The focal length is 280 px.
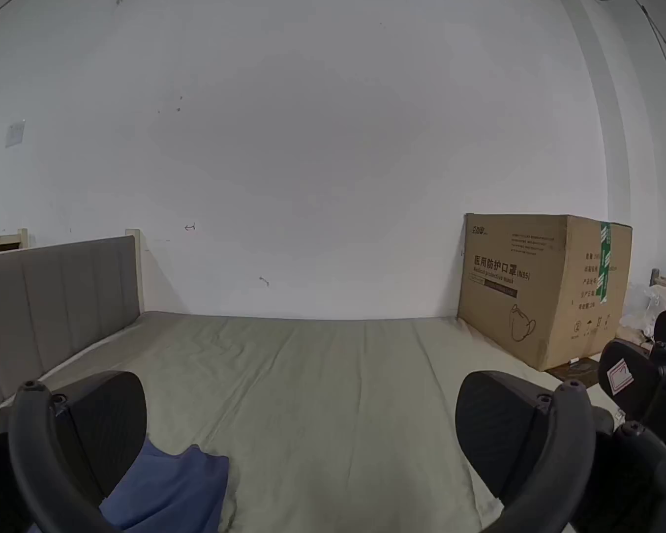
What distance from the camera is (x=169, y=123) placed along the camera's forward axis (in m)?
0.98

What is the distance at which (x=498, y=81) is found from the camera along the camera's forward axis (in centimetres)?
111.8

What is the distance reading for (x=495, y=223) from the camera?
102.5 centimetres

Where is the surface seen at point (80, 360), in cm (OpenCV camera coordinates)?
(-73.9, 30.5, 57.5)

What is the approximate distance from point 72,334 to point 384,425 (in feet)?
2.99

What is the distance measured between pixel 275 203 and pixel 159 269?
0.61 meters

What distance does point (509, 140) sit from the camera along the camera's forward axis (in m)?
1.19

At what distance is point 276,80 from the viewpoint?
101.4 cm

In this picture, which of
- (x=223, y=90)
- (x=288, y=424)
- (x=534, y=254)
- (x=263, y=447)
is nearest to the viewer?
(x=263, y=447)

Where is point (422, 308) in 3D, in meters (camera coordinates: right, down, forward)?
(0.423, 0.201, 1.281)

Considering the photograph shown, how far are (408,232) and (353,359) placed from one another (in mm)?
626

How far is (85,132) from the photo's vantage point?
35.72 inches

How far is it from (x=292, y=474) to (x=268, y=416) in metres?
0.18

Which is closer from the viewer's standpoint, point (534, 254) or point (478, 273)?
point (534, 254)

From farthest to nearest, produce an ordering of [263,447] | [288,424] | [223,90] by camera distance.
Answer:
[223,90], [288,424], [263,447]

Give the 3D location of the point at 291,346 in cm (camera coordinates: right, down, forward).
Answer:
(-13.7, 27.3, 92.1)

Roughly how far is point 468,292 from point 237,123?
1.28m

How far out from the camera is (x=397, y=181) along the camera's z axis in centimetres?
116.5

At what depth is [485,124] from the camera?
116.1 centimetres

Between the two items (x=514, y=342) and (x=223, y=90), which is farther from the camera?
(x=223, y=90)

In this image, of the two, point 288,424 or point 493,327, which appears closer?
point 288,424

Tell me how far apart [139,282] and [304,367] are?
858 millimetres

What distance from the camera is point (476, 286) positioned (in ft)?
3.79
